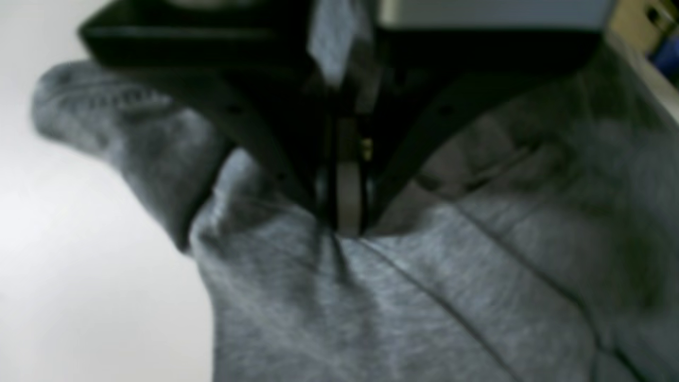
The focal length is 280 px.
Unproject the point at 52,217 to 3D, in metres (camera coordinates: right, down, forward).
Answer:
(-0.122, 0.011, 0.120)

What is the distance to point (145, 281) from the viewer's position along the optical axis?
121mm

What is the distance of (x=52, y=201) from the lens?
0.397 feet

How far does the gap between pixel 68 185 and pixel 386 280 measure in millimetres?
144

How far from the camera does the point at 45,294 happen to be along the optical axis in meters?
0.117

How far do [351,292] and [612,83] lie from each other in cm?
17.9

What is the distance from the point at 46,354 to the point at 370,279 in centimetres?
13.8

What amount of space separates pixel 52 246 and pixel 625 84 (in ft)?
0.952

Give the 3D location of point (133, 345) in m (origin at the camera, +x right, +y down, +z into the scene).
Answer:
(-0.084, 0.063, 0.117)

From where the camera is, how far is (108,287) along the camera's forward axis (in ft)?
0.393

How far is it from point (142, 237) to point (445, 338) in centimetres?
13.7

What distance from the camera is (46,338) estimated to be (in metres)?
0.114

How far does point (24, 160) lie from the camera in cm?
12.2

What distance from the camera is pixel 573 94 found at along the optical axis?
155mm

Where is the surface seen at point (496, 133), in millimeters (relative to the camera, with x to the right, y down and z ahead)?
(77, -28, 141)

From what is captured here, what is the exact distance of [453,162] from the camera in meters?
0.137

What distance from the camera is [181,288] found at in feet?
0.401

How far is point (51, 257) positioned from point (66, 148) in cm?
4.7
